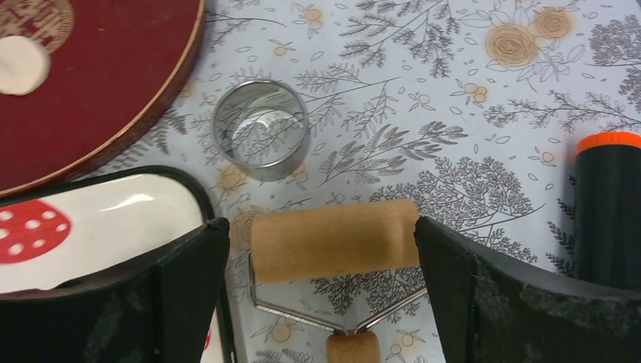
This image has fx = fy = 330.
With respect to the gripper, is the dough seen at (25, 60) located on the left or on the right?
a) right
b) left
b)
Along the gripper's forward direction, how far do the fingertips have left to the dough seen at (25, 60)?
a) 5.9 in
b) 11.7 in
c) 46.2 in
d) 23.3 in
a)
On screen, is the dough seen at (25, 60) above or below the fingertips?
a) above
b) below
a)
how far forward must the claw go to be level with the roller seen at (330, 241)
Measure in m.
0.007 m
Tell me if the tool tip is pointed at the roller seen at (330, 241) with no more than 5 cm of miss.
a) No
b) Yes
b)
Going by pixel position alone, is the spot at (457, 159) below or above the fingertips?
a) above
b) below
a)
